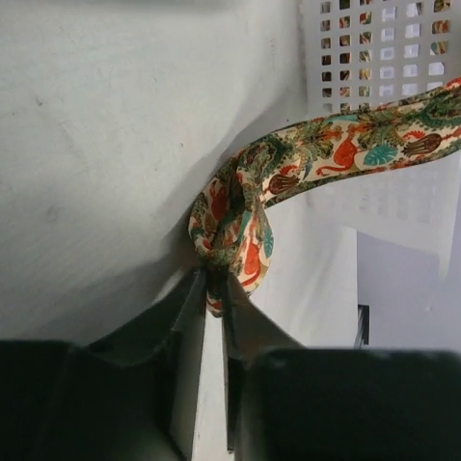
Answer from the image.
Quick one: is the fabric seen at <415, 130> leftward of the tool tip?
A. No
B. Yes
A.
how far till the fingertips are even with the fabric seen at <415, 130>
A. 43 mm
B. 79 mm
B.
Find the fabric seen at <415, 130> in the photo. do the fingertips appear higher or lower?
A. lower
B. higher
A.
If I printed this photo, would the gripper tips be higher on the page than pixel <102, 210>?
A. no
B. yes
A.
